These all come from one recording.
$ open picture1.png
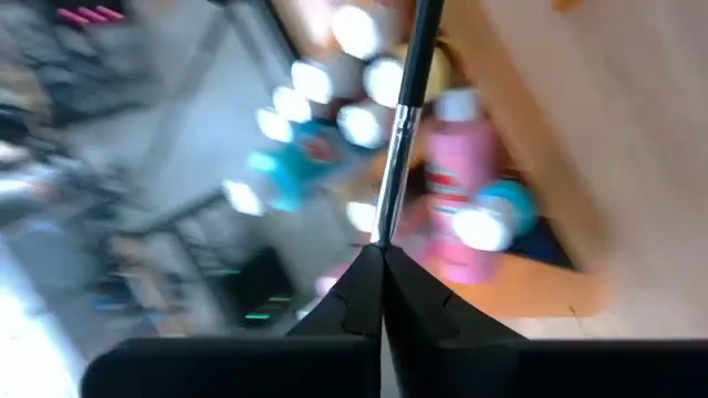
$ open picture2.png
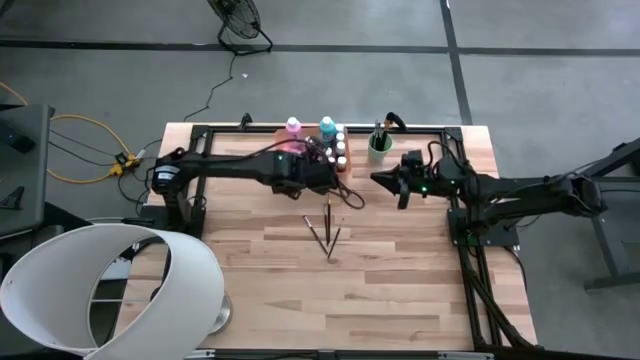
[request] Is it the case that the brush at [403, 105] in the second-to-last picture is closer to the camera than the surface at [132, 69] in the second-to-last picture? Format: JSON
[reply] {"estimate": true}
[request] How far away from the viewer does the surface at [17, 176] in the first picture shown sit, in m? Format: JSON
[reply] {"estimate_m": 2.39}
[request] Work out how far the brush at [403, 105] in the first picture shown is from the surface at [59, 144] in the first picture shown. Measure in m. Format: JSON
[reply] {"estimate_m": 3.24}
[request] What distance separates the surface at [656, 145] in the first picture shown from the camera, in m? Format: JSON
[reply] {"estimate_m": 0.21}
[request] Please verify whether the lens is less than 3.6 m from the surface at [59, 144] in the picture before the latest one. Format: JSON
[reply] {"estimate": true}
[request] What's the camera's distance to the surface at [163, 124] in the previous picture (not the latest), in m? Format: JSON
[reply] {"estimate_m": 2.76}
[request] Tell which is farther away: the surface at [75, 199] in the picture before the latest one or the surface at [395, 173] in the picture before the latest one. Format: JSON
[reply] {"estimate": "surface at [75, 199] in the picture before the latest one"}
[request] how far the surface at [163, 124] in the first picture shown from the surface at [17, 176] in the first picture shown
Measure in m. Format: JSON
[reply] {"estimate_m": 0.97}
